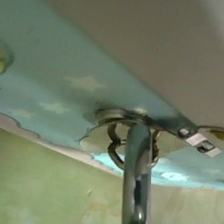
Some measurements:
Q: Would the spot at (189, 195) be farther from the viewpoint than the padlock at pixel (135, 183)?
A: yep
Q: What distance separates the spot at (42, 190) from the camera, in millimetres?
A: 121 mm
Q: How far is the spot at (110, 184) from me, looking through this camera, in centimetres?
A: 15.5 cm
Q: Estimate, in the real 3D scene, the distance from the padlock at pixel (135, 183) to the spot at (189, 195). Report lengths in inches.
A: 6.2 in
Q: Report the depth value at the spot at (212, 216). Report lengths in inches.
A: 10.6 in
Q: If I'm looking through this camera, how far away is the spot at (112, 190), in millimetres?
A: 156 mm
